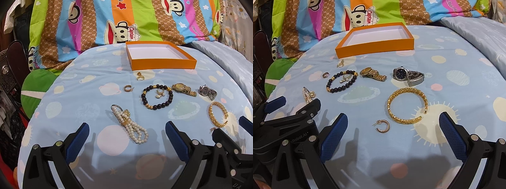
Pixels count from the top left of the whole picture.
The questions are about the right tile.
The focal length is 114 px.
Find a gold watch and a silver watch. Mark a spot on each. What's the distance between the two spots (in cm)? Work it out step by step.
Gold watch: pixel (373, 73), depth: about 20.7 cm
Silver watch: pixel (408, 76), depth: about 19.5 cm
Gap across the image: about 6.4 cm
Depth gap = 20.7 - 19.5 = 1.2 cm
Total distance = sqrt(gap across the image^2 + depth gap^2) = sqrt(6.4^2 + 1.2^2) = 6.5 cm
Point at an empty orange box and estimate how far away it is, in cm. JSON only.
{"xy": [374, 42], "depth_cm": 26.4}
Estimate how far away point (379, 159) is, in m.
0.108
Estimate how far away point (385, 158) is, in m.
0.108
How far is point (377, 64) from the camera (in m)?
0.243
